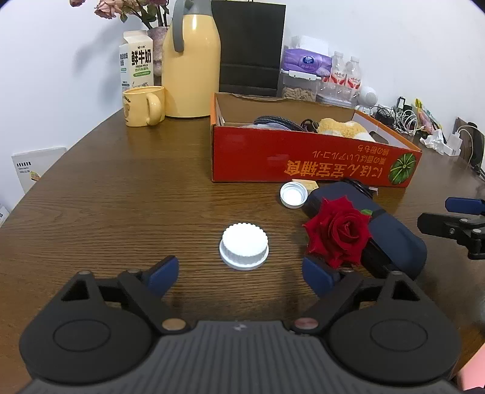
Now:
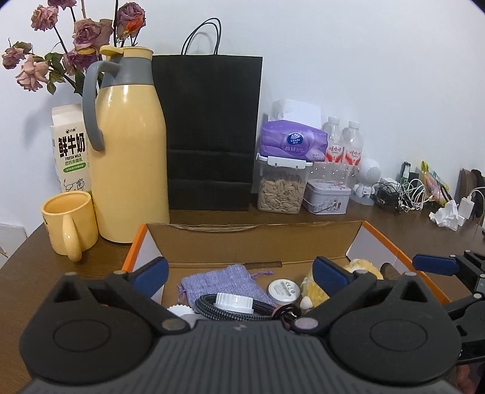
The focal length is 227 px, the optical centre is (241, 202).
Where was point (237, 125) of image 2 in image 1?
[267, 49]
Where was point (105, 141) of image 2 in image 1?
[184, 47]
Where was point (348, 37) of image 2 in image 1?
out of view
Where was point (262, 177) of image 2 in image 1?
[284, 85]
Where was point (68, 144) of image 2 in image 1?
[139, 56]
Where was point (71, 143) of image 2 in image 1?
[141, 56]
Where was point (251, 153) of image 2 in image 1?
[277, 68]
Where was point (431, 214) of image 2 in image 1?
[421, 138]
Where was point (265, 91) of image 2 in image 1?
[286, 29]
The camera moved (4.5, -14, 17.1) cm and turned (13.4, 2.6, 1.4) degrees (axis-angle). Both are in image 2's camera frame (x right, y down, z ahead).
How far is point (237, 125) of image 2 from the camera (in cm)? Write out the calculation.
In image 1: (267, 49)
Lens distortion: too large to triangulate
Estimated depth ≈ 42.9 cm
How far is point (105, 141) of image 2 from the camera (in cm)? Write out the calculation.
In image 1: (184, 47)
Lens distortion: too large to triangulate
Estimated depth ≈ 26.8 cm
